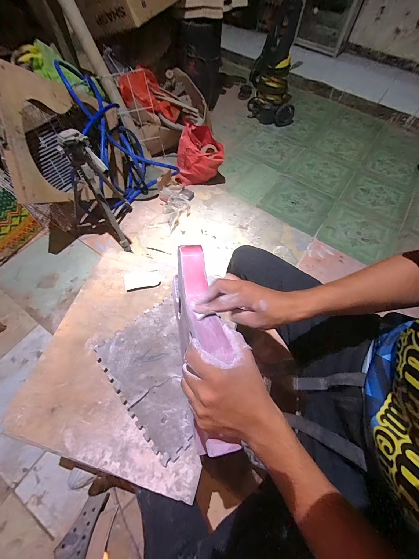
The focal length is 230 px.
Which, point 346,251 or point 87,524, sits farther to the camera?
point 346,251

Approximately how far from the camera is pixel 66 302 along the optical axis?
3.422 feet

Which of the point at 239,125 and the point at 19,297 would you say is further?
the point at 239,125

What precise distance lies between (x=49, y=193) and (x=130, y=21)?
102.9cm

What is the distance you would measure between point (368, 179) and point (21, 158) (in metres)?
1.873

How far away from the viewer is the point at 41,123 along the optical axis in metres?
0.975

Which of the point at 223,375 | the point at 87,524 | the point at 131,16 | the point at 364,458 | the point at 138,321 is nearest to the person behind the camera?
the point at 223,375

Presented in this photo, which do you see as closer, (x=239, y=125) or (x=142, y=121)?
(x=142, y=121)

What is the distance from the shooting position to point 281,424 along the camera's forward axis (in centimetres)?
27.8

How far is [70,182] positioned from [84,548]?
50.36 inches

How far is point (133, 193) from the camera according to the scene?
1.356 m

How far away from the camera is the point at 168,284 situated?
26.86 inches

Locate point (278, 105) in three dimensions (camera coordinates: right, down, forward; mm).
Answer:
(500, -1262, 1699)

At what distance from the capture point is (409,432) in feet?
0.960

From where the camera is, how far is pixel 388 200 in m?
1.441

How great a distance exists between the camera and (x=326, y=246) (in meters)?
1.287

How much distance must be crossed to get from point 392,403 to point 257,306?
0.767 feet

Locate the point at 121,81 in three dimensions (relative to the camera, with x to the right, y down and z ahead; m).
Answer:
(-0.468, -1.047, 1.239)

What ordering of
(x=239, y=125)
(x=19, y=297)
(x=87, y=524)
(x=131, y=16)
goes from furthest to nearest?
1. (x=239, y=125)
2. (x=131, y=16)
3. (x=19, y=297)
4. (x=87, y=524)

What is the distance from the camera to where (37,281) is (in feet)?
3.577

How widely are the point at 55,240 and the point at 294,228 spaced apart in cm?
125.5

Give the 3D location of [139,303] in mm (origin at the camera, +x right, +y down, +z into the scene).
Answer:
(-196, 67, 652)

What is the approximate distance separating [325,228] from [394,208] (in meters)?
0.469
